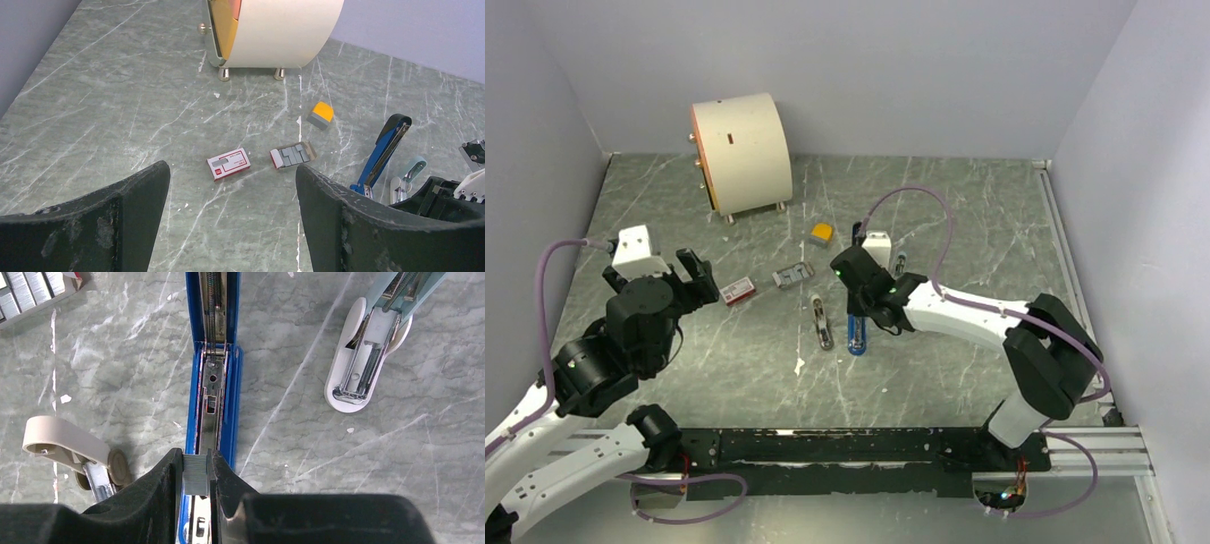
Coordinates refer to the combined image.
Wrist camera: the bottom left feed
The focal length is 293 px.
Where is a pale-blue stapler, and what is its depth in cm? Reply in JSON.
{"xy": [366, 348], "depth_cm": 16.9}
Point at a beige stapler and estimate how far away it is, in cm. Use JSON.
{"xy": [74, 450], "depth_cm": 16.1}
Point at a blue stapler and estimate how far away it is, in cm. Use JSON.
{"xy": [212, 382], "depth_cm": 17.2}
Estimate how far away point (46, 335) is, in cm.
21.0
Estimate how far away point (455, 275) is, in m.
0.171
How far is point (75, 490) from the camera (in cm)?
22.6
